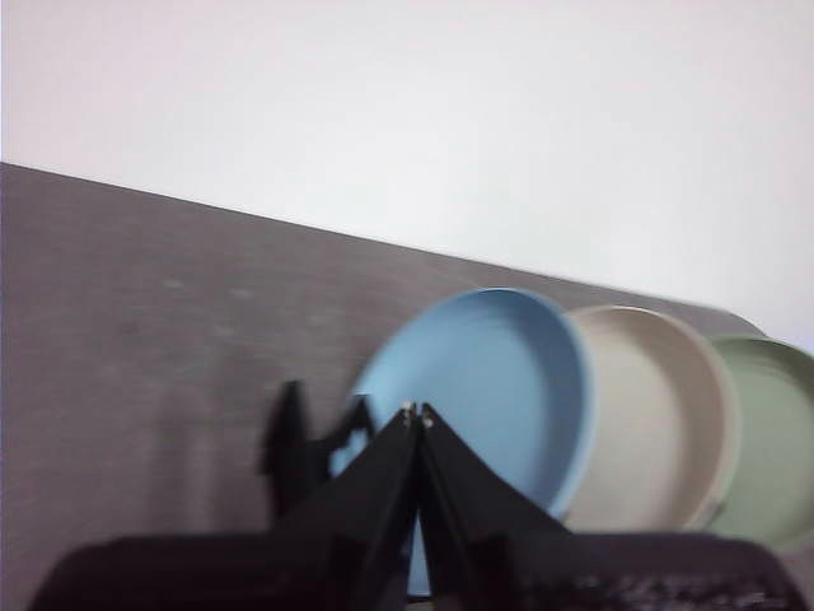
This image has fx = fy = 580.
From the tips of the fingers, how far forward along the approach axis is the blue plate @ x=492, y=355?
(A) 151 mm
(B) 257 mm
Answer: (B) 257 mm
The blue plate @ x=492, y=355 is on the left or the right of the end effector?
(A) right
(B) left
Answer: (A) right
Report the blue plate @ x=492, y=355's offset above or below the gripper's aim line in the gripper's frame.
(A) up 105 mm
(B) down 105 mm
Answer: (B) down 105 mm
